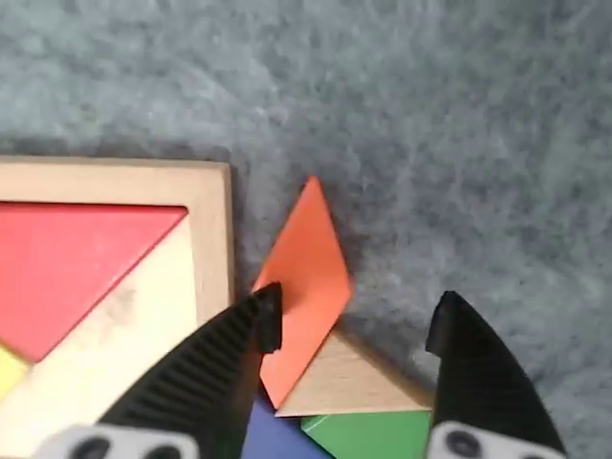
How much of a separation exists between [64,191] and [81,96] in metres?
0.02

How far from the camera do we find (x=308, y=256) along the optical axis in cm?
11.4

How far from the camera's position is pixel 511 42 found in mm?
101

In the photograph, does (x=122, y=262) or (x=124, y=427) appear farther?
(x=122, y=262)

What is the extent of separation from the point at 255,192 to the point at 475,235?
0.06 m

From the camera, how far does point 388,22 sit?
0.10 meters

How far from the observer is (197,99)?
0.356ft

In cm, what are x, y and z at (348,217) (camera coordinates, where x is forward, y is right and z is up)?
(11.9, 1.3, 0.2)

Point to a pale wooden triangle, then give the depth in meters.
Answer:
(352,382), 0.129 meters

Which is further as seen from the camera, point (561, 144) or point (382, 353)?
point (382, 353)

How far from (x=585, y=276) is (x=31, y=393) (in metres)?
0.18

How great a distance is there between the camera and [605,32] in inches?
3.89

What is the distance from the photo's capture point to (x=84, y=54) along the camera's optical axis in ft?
0.35

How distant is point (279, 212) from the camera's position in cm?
11.9

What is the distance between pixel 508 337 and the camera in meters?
0.13

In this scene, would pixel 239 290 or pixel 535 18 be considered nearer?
pixel 535 18

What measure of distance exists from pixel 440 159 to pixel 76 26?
9.4cm

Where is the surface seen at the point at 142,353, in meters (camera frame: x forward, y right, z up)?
(0.133, -0.049, -0.040)
